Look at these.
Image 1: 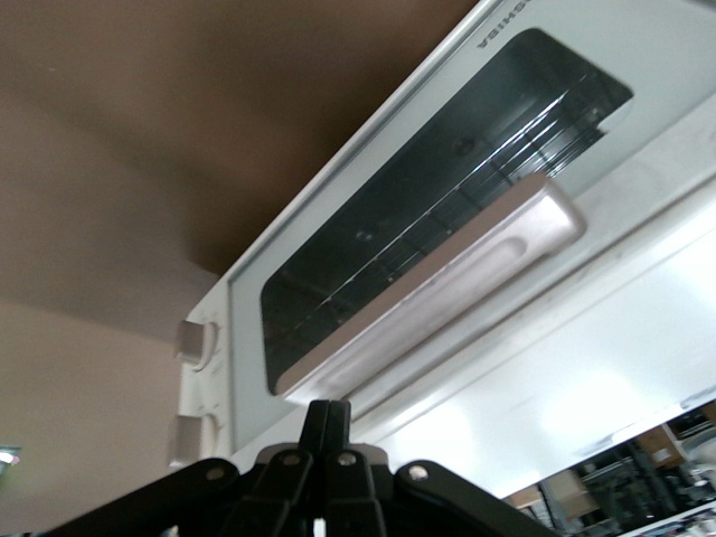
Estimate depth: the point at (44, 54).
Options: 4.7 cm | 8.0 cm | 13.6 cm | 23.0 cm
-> 23.0 cm
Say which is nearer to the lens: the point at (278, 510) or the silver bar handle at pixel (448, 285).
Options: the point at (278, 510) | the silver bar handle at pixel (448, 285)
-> the point at (278, 510)
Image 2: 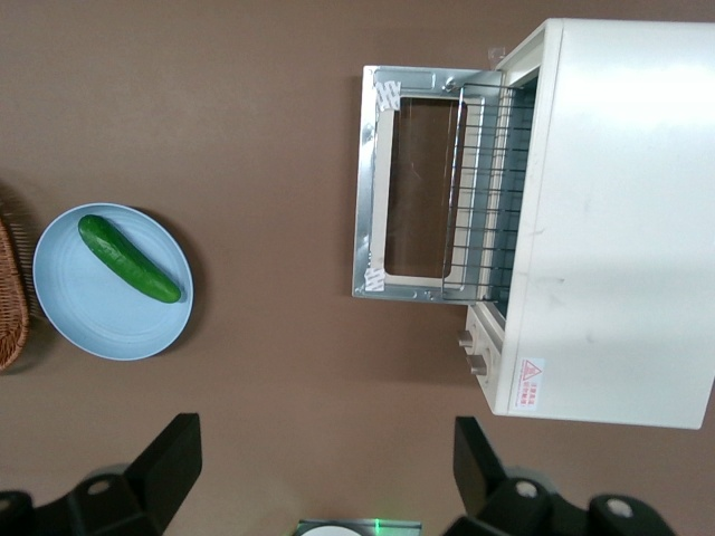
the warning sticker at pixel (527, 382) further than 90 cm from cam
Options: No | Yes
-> No
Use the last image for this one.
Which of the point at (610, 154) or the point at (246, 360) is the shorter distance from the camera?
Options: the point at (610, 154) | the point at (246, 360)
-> the point at (610, 154)
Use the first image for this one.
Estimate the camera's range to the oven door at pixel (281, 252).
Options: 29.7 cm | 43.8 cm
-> 29.7 cm
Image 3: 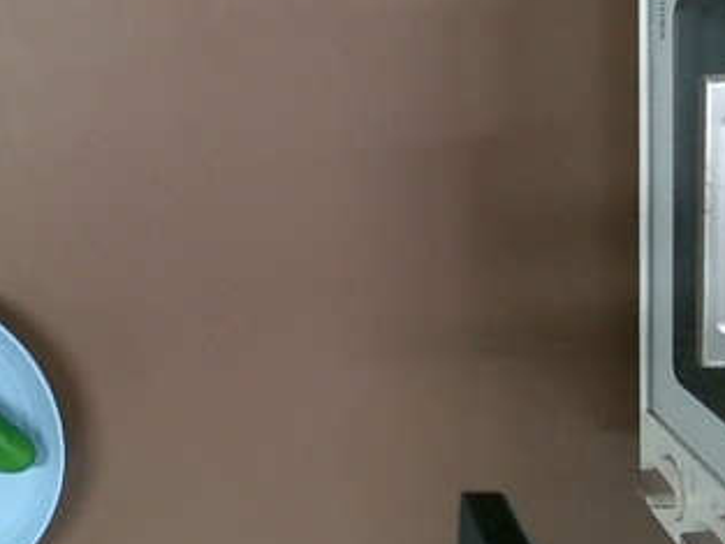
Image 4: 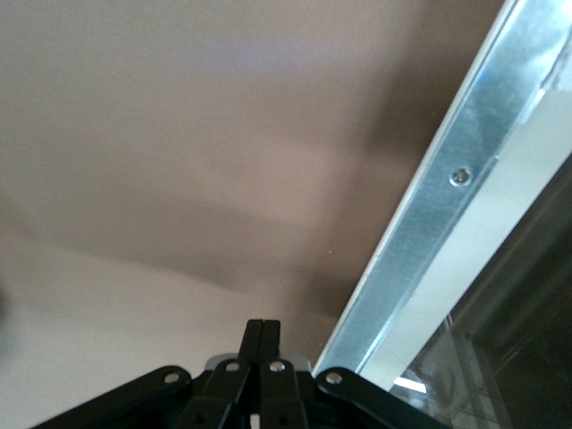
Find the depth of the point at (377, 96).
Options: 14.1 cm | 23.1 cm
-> 14.1 cm
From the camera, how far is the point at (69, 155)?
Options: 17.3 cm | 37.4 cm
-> 17.3 cm
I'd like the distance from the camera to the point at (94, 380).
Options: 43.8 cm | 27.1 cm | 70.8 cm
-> 27.1 cm
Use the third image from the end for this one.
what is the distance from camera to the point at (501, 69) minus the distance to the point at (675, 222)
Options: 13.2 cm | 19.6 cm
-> 13.2 cm
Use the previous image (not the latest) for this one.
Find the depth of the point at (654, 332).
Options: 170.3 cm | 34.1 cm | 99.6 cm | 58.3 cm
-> 58.3 cm
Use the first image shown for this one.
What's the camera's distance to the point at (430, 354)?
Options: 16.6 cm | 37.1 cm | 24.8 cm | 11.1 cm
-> 16.6 cm
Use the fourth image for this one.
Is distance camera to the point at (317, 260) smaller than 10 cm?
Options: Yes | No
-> No
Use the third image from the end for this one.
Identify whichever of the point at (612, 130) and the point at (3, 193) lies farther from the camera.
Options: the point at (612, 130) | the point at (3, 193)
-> the point at (3, 193)
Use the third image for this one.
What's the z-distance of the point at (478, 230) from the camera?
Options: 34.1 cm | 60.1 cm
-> 60.1 cm
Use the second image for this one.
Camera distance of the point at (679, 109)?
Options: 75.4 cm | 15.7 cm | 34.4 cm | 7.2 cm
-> 34.4 cm
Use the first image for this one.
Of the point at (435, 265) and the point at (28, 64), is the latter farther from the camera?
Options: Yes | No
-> Yes
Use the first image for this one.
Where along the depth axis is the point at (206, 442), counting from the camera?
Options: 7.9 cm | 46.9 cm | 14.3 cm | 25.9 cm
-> 25.9 cm
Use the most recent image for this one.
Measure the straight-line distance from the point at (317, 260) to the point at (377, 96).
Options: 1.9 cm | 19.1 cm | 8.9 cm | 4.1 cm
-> 8.9 cm
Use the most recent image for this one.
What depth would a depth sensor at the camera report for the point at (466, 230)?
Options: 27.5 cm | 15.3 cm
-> 15.3 cm
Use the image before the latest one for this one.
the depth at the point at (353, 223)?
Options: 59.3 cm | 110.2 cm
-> 59.3 cm
